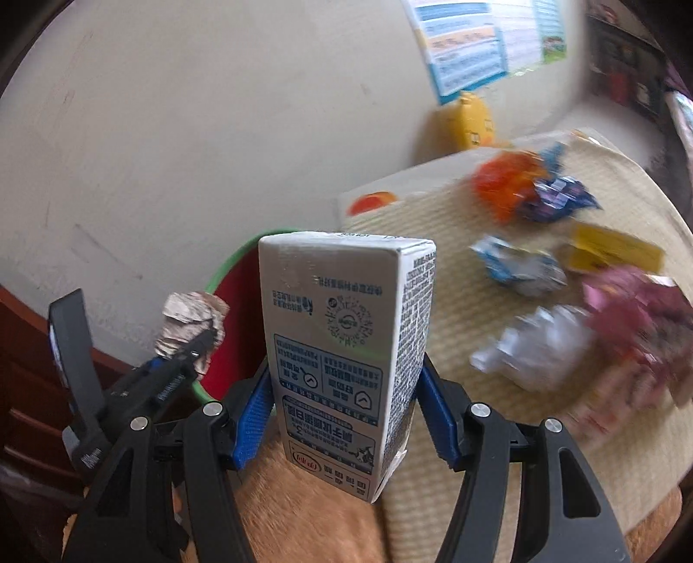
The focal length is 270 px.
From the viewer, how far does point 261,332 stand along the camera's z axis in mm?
430

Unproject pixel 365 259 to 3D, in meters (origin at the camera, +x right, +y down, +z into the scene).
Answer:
(0.004, -0.008, 0.065)

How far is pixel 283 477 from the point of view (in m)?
0.19

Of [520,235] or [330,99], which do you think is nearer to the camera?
[520,235]

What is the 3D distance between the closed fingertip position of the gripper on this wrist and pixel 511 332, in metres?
0.13

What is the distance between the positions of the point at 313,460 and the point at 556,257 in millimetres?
281

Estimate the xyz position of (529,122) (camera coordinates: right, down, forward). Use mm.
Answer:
(755, -704, 742)

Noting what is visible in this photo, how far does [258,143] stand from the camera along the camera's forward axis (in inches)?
15.95

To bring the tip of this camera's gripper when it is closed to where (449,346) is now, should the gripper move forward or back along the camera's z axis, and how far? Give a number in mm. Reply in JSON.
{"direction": "forward", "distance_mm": 92}

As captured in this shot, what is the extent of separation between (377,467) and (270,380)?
5.3 cm

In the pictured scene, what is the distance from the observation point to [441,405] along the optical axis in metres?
0.08

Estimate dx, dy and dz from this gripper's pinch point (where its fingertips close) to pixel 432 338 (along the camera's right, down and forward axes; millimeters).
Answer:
(76, 6, 101)

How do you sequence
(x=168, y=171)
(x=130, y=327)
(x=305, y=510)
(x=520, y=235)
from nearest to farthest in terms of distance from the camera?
(x=305, y=510)
(x=520, y=235)
(x=168, y=171)
(x=130, y=327)

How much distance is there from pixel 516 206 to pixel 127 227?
59.9cm

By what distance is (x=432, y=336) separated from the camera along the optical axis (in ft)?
0.76

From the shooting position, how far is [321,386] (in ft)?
0.28

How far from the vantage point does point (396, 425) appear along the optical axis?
0.282ft

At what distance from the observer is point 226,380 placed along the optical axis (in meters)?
0.37

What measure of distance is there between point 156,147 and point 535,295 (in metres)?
0.55

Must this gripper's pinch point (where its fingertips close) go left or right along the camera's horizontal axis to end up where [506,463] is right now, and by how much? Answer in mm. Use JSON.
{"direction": "right", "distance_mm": 40}

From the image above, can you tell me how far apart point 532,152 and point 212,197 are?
0.51 meters

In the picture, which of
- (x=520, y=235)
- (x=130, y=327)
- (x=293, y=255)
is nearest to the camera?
(x=293, y=255)

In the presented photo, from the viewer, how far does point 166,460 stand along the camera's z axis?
0.06 meters

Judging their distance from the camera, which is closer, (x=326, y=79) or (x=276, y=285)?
(x=276, y=285)

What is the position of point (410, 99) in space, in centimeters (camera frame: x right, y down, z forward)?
(14.7, -44.5, 48.8)

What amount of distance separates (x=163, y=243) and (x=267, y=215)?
0.22 m

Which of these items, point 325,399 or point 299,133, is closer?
point 325,399
